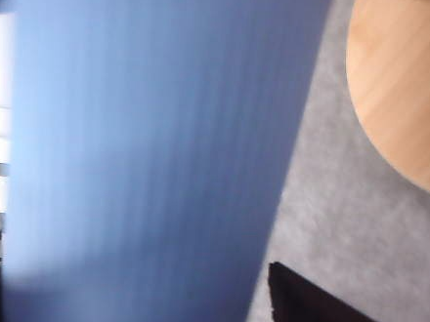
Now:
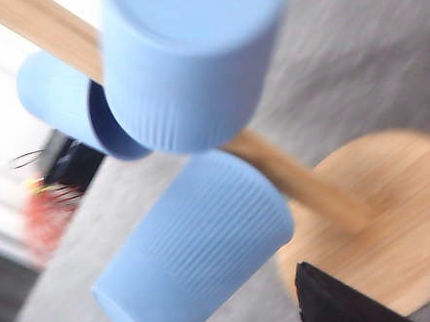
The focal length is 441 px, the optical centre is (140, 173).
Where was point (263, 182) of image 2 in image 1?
out of view
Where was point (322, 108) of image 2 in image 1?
out of view
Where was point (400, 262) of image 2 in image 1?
out of view
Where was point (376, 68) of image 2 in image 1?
out of view
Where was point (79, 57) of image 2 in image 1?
out of view
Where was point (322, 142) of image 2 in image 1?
out of view
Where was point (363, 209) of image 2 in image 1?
out of view
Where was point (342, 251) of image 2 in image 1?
out of view
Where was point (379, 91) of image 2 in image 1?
out of view
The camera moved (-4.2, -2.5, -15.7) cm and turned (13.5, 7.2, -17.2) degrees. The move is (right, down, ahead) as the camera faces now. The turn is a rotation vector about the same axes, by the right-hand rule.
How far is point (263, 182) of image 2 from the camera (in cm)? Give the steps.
Match in image 1: out of view, so can't triangulate
Depth by eye ≈ 25.8 cm
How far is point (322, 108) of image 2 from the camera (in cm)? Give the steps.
Match in image 1: out of view, so can't triangulate
Depth by eye ≈ 42.9 cm
